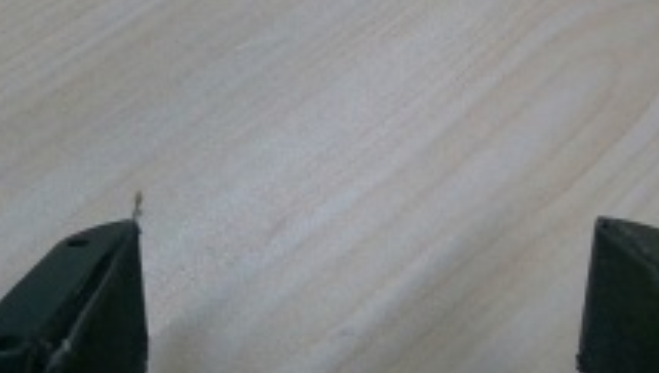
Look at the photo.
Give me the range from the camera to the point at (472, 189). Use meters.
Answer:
0.133 m.
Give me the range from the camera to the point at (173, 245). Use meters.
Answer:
0.122 m.
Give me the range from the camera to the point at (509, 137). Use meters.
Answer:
0.139 m.
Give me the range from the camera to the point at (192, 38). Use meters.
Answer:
0.144 m.
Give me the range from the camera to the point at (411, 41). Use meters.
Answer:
0.148 m.
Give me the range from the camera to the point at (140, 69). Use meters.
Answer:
0.139 m.
